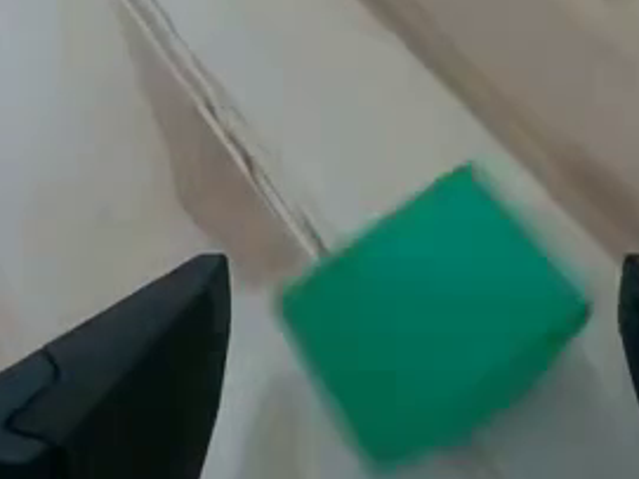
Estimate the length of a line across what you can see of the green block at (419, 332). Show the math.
Physical size ≈ 3.7 cm
Edge pixels: (327, 397), (543, 245)
Apparent size = √((543 - 327)² + (397 - 245)²) = 264 px
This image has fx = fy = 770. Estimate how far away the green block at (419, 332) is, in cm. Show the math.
Distance from the camera = focal length · physical size / apparent size = 770 · 3.7 / 264 = 10.8 cm
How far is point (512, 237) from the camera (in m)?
0.11
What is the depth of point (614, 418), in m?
0.12
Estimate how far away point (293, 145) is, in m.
0.15
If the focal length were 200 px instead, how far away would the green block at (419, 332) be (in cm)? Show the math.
Distance from the camera = focal length · physical size / apparent size = 200 · 3.7 / 264 = 2.8 cm
